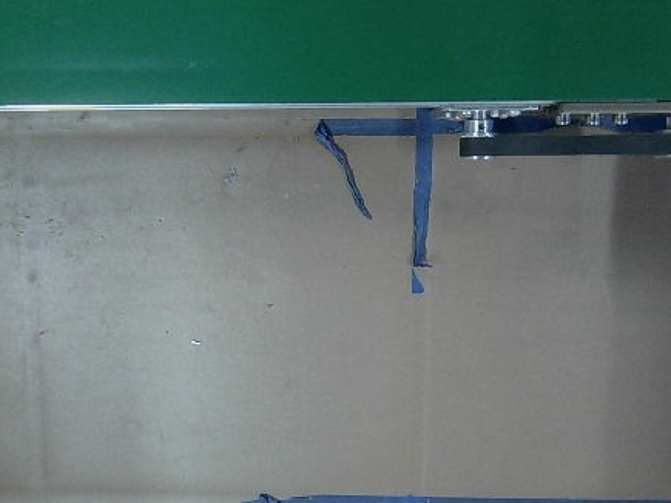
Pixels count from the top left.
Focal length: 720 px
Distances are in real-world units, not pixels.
| line length point <201, 105> to point <574, 60> | 18.6 cm |
| estimated 3D distance, point <622, 392> to point <264, 474> | 23.2 cm |
| d(point <298, 79>, point <327, 371>) | 18.6 cm |
| point <432, 158> depth from viewpoint | 43.3 cm |
| measured depth of point <622, 392> | 45.2 cm |
